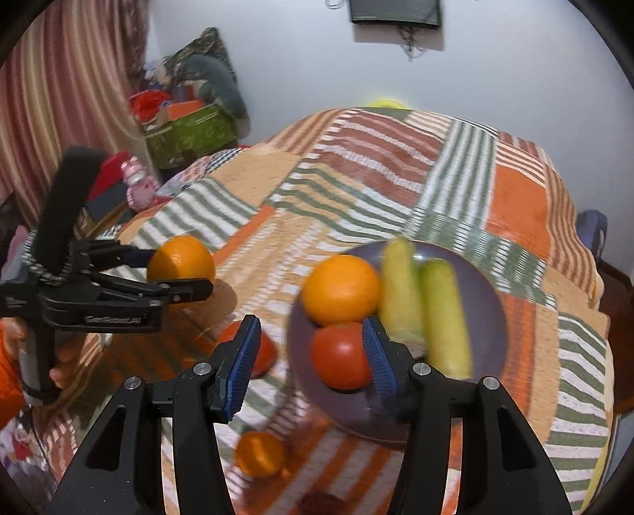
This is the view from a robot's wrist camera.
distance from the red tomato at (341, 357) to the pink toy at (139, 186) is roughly 92 centimetres
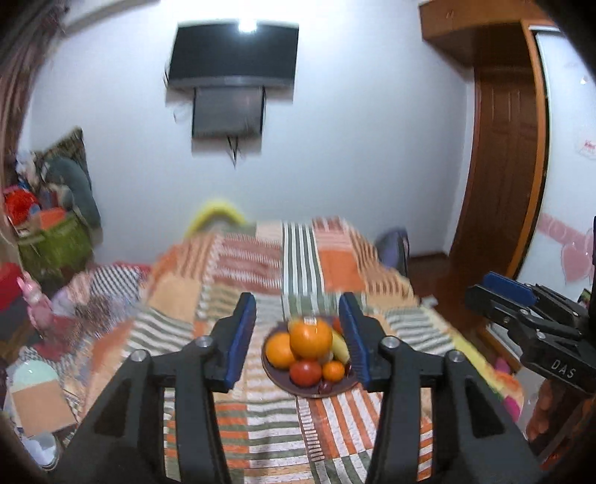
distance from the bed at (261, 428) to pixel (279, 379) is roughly 9 centimetres
